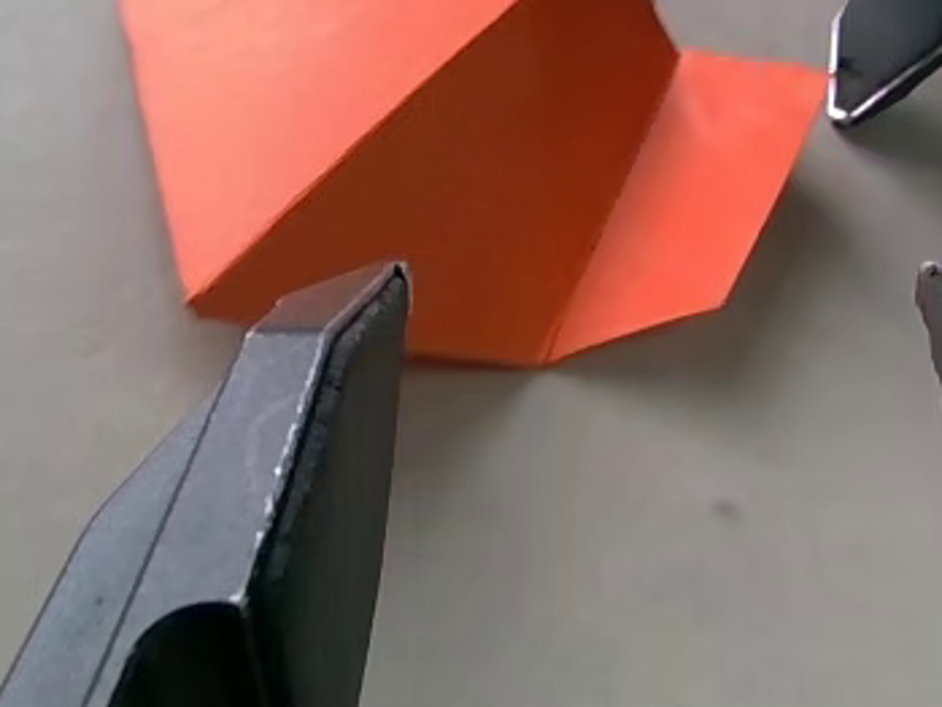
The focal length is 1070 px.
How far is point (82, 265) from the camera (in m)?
0.169
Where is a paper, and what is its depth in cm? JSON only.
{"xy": [403, 66], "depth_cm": 17.6}
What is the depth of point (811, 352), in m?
0.209
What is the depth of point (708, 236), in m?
0.202
